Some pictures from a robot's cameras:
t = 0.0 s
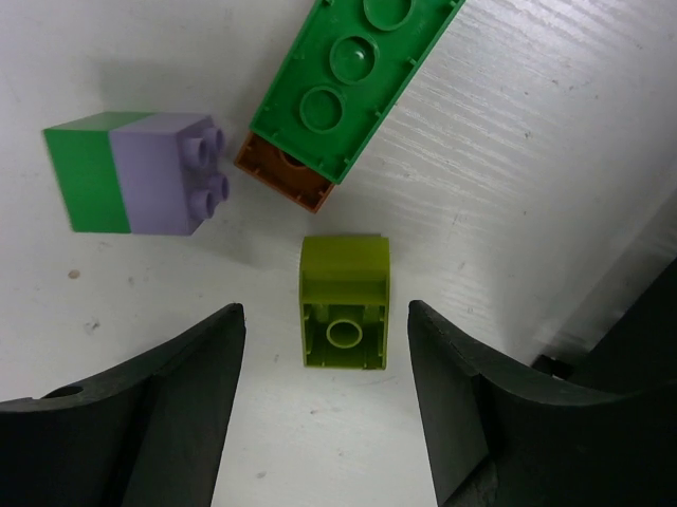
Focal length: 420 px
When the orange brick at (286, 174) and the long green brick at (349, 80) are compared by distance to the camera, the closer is the long green brick.
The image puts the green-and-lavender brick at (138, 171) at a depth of 4.7 inches.
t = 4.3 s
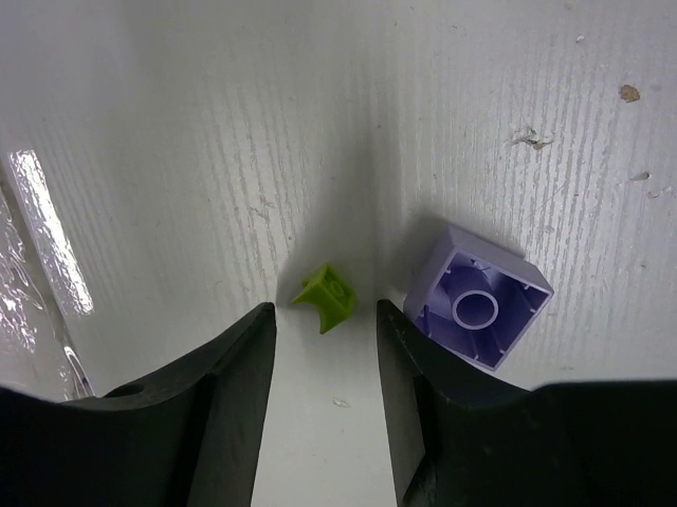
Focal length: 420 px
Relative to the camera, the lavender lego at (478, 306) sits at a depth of 5.0 inches.
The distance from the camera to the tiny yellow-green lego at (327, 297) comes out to 5.6 inches.
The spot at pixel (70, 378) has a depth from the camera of 7.3 inches.
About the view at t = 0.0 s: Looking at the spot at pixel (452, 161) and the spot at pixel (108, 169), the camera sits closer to the spot at pixel (108, 169).
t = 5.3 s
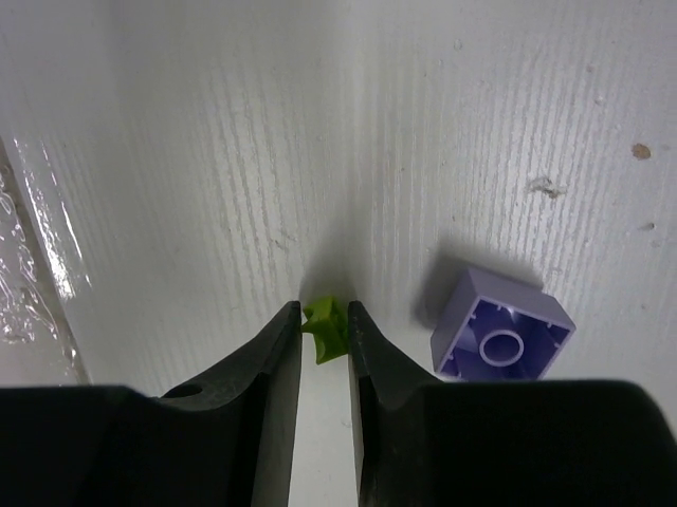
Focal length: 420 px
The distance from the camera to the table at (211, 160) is 5.3 inches.
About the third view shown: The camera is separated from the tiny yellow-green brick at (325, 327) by 4.5 inches.
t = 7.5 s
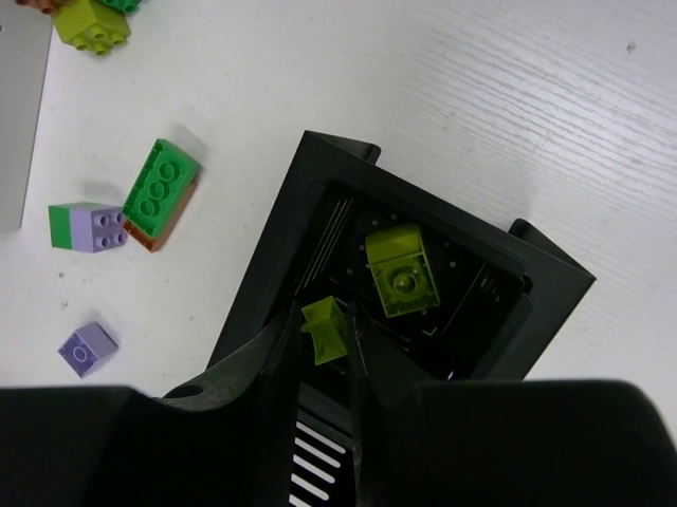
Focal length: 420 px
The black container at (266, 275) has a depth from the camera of 6.2 inches.
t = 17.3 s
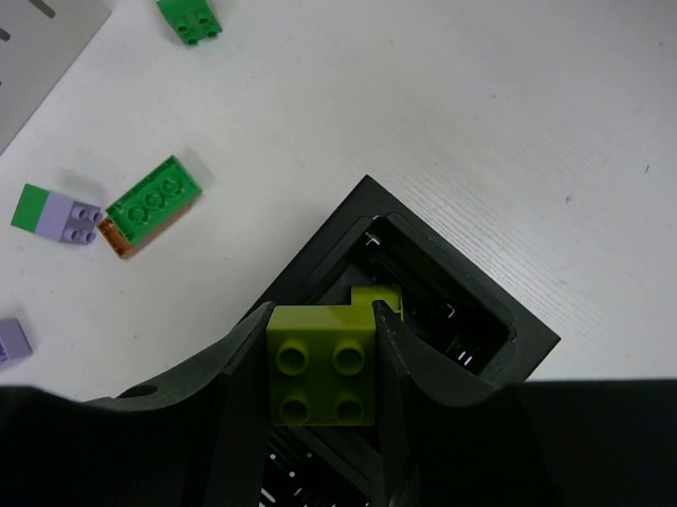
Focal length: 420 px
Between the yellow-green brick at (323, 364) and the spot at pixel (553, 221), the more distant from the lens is the spot at pixel (553, 221).
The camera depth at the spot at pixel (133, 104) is 12.6 inches.
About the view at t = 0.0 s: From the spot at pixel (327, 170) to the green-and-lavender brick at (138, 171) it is 2.1 inches.
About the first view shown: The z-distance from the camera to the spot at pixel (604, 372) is 5.7 inches.
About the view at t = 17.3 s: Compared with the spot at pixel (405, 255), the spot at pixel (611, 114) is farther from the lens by 3.7 inches.
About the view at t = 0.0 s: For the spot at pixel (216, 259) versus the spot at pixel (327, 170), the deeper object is the spot at pixel (216, 259).
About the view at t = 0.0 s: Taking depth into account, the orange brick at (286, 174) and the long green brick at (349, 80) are 1.6 inches apart.
